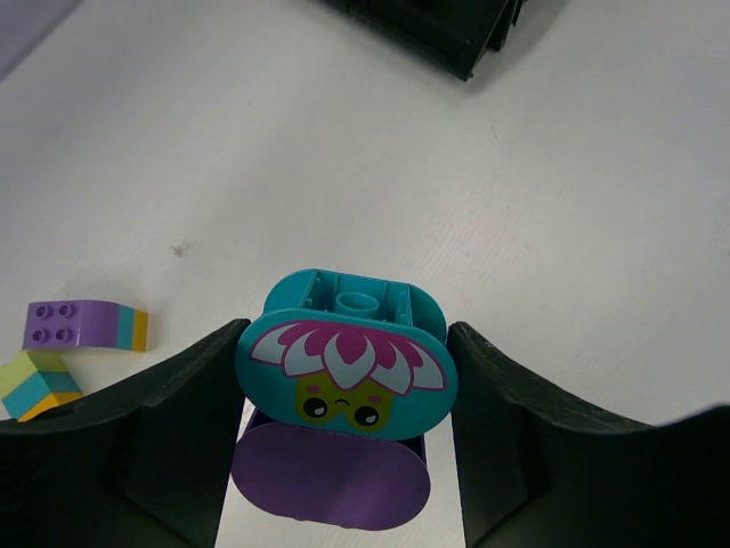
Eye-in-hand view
In terms of distance to the camera, between the point at [311, 107] and the cyan oval brick at [342, 305] the larger belongs to the point at [311, 107].
As the crow flies, the point at [402, 295] to the cyan oval brick at [342, 305] is 2 centimetres.
The camera sees the point at [667, 19] at a depth of 38 centimetres.
As the crow flies, the point at [723, 207] to the point at [311, 107] is 34 centimetres.
The camera's distance to the point at [513, 99] comes out to 37 centimetres.
Of the point at [203, 425] and the point at [723, 207], the shallower in depth is the point at [203, 425].
For the point at [402, 295] versus the point at [708, 301], the deeper object is the point at [708, 301].
